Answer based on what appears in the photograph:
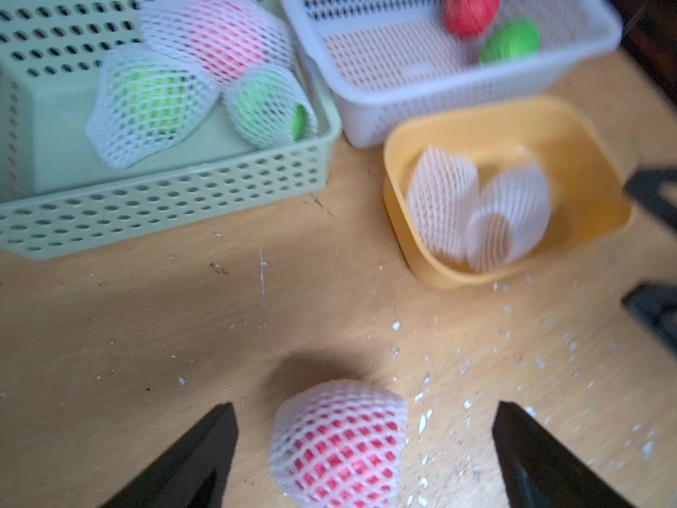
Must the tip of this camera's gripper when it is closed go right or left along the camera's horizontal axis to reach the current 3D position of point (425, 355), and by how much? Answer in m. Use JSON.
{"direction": "right", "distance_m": 0.074}

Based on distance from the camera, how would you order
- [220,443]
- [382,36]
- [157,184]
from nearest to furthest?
[220,443]
[157,184]
[382,36]

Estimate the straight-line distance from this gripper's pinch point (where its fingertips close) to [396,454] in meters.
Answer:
0.097

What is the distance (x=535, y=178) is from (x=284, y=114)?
24.6 cm

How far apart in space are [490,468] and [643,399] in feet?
0.575

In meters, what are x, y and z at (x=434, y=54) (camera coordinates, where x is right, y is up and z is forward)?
(0.137, 0.261, 0.393)

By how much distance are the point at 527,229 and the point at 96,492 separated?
1.253 feet

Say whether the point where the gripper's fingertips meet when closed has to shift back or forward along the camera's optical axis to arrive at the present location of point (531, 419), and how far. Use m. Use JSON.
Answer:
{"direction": "back", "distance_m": 0.019}

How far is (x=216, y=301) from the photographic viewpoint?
0.268 m

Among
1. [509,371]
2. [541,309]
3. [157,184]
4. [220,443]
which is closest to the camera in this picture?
[220,443]

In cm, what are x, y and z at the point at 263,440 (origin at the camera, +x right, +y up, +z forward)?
(-5.9, -14.1, 23.3)

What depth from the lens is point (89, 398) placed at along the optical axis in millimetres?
238

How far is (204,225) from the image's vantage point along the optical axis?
293 millimetres

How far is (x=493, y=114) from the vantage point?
287 mm

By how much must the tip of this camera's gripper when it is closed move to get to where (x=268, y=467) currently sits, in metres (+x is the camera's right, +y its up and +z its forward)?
(-0.062, -0.106, 0.133)

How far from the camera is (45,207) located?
215 mm

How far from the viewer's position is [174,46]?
273 mm

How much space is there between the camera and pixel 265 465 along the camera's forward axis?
0.746ft

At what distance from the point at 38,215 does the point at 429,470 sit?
13.59 inches

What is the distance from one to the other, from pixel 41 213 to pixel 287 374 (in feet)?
0.684

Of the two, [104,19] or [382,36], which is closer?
[104,19]

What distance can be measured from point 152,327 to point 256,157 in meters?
0.164

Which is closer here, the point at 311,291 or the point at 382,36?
the point at 311,291

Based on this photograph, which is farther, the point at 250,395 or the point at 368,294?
the point at 368,294

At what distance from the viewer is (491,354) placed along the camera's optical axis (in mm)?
263

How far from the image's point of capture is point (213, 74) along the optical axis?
288 millimetres

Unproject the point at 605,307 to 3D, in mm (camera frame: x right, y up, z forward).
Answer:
(288, -54, 285)
